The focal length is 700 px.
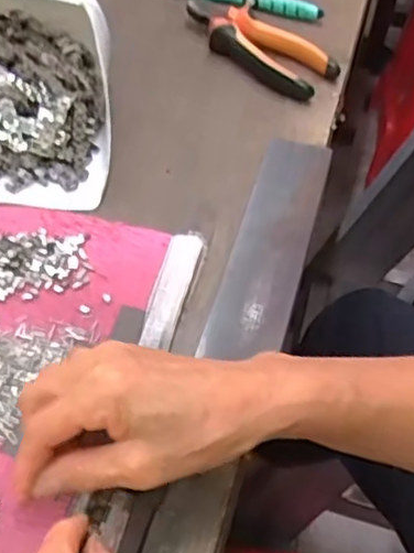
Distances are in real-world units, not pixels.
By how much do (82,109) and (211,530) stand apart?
0.31m

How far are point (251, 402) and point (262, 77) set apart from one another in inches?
13.64

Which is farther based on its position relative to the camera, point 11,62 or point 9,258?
point 11,62

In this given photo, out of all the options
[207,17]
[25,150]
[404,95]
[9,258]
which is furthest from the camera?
[404,95]

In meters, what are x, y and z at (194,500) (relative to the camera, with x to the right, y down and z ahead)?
(-0.007, 0.121, 0.380)

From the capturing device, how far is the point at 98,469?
330 millimetres

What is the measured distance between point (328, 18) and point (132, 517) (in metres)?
0.50

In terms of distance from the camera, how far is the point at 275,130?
0.57 meters

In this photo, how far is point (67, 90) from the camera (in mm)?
529

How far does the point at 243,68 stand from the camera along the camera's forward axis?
602 mm

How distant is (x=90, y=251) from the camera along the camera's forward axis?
0.46m

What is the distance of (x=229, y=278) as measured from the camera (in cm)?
46.8

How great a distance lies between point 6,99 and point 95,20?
92 mm

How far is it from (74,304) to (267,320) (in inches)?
4.80

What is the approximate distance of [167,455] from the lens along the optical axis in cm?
32.2

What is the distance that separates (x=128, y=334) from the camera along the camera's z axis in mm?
430

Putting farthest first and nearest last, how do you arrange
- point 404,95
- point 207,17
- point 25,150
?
point 404,95, point 207,17, point 25,150

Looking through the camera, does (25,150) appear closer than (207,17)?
Yes

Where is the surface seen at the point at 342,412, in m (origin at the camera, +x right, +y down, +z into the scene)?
(0.066, 0.066, 0.345)

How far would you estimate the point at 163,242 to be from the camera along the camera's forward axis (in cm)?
47.1

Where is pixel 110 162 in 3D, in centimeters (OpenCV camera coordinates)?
(-7.1, -8.4, 51.5)

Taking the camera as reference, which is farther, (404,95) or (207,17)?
(404,95)

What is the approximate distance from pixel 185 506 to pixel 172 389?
3.57 inches
